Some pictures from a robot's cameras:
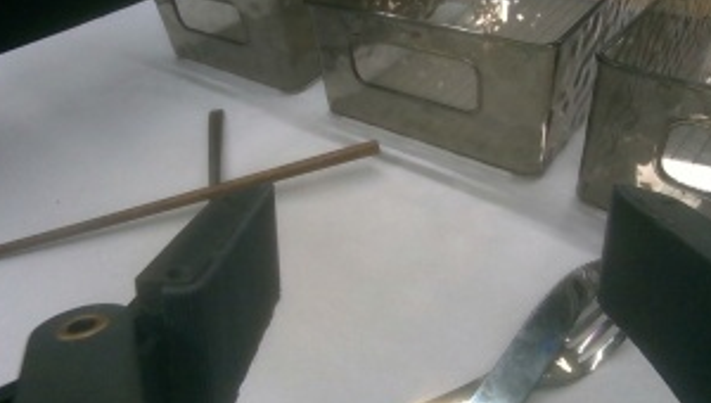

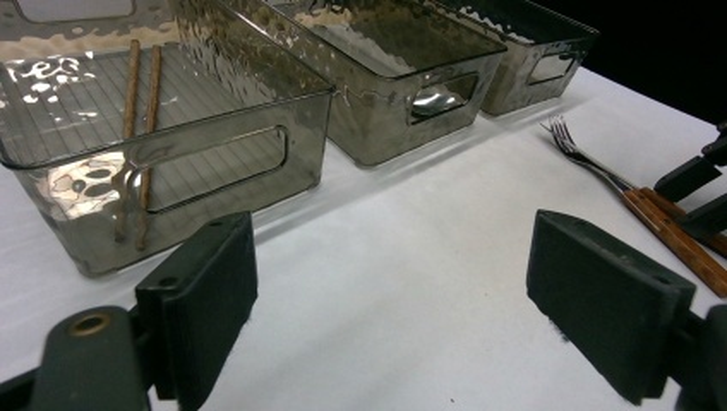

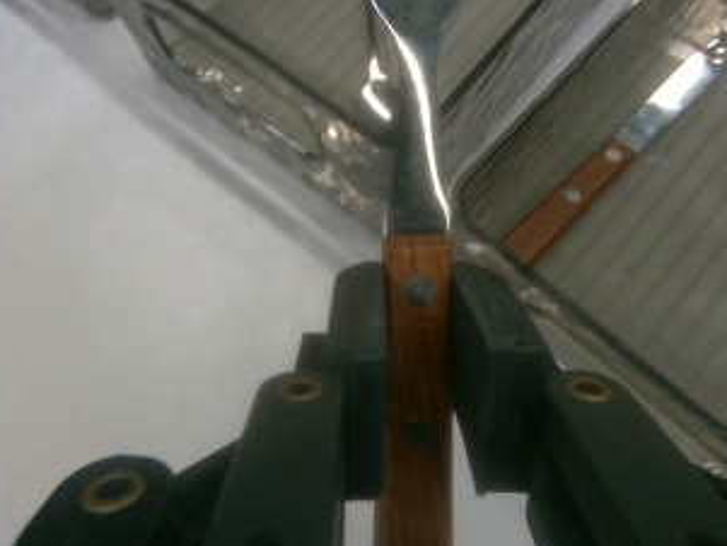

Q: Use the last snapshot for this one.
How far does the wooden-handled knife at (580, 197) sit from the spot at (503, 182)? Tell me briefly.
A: They're about 0.033 metres apart.
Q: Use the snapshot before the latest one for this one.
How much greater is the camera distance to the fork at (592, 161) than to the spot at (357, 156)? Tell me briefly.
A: About 0.052 metres.
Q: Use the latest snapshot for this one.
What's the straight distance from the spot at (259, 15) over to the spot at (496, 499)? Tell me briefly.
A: About 0.241 metres.
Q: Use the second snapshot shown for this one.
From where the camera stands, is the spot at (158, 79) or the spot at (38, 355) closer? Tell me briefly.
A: That's the spot at (38, 355).
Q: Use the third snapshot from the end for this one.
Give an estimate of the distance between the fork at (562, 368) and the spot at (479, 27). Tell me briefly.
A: Around 0.304 metres, point to point.
